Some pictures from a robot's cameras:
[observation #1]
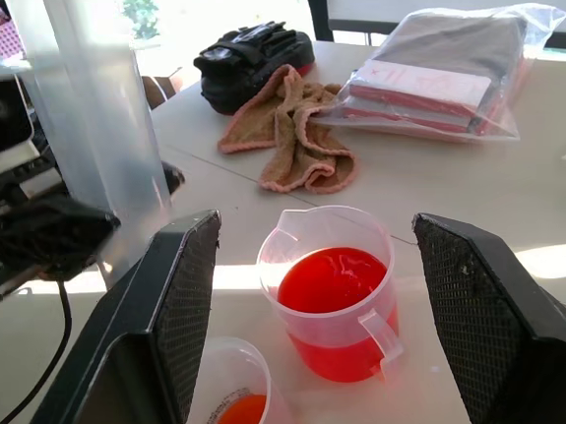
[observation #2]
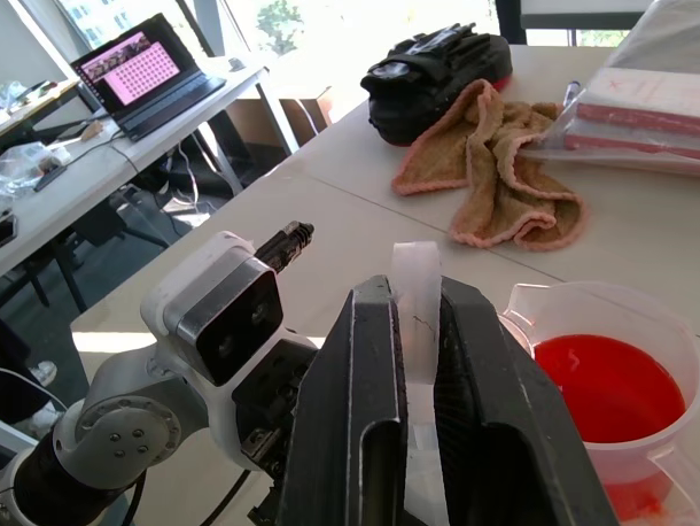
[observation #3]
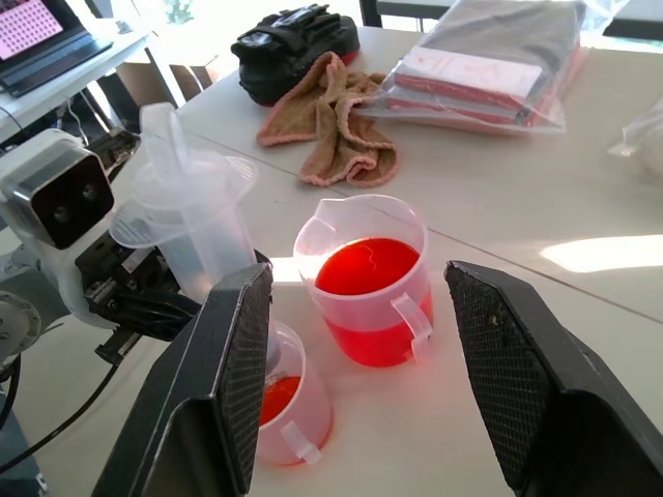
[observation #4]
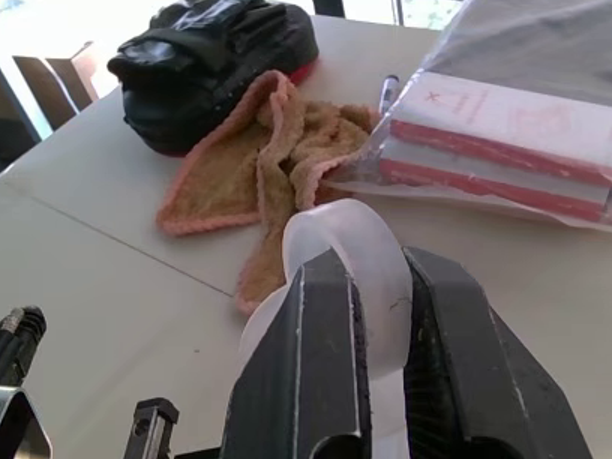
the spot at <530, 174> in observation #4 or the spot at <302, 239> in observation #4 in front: spot at <302, 239> in observation #4
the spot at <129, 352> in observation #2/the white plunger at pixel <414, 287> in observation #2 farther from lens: spot at <129, 352> in observation #2
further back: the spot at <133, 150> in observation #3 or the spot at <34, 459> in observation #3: spot at <34, 459> in observation #3
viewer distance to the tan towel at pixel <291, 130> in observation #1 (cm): 54.1
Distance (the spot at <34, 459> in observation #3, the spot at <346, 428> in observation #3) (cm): 26.4
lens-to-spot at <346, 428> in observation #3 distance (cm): 30.0
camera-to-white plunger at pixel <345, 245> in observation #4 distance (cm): 9.4
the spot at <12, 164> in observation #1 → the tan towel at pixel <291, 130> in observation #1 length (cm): 39.4
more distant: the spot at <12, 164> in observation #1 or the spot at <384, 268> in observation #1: spot at <384, 268> in observation #1
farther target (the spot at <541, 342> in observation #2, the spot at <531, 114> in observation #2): spot at <531, 114> in observation #2
